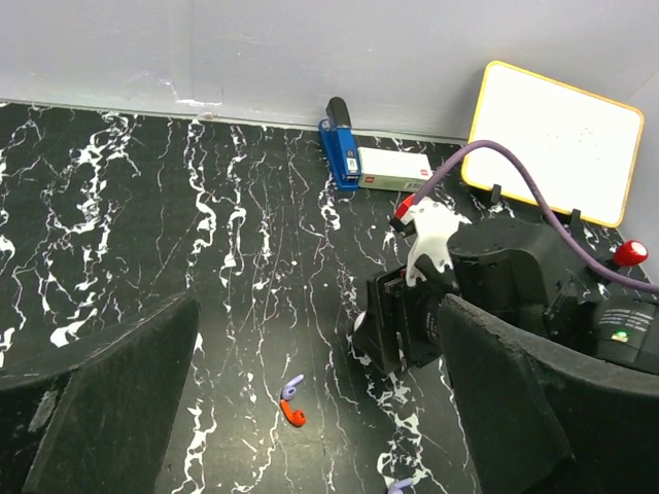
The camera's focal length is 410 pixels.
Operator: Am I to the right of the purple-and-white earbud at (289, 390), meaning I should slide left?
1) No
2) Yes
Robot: 2)
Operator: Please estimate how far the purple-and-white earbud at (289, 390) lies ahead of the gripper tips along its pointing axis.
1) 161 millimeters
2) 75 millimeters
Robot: 2)
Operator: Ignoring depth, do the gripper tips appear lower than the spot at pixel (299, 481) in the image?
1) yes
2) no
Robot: 2)
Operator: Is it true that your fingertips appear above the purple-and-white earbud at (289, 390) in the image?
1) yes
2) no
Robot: 1)
